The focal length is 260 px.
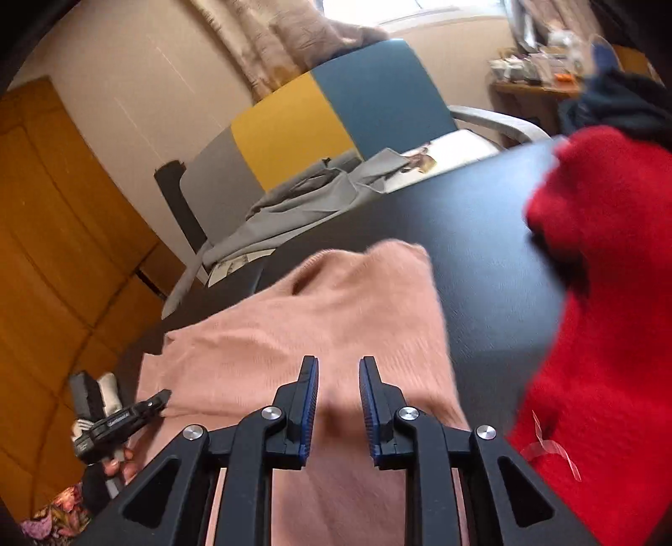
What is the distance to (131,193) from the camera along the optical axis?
1.121 metres

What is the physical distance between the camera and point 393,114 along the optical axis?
70.0cm

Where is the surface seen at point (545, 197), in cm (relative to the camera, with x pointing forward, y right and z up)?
(17.0, 19.7, 9.0)

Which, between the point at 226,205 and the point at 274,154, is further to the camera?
the point at 226,205

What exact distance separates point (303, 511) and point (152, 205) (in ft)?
5.447

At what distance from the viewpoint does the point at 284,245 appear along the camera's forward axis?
0.465 metres

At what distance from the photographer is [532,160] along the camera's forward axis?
0.877 ft

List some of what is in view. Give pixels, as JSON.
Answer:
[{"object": "red sweater", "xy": [609, 294]}, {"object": "wooden door", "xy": [51, 210]}]

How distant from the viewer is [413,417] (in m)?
0.073

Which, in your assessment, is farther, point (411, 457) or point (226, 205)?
point (226, 205)

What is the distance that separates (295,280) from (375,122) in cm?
72.5

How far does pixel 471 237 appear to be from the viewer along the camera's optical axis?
0.241 m

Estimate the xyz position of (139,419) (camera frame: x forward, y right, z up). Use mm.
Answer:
(263, -289, -185)

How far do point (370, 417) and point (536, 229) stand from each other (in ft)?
0.760

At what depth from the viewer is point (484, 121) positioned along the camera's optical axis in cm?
50.4

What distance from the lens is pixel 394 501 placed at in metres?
0.110

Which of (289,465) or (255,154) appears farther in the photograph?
(255,154)

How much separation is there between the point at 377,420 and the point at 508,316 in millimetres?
152
